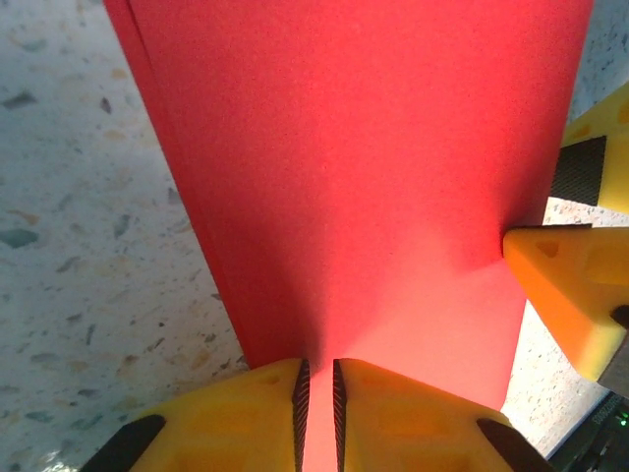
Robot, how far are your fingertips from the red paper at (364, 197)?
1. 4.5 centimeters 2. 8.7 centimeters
1. 4.5 centimeters
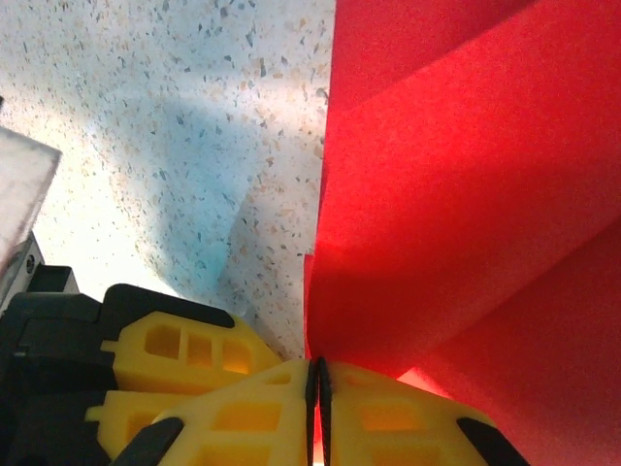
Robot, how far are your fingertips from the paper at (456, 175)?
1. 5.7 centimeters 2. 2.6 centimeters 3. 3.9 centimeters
1. 5.7 centimeters
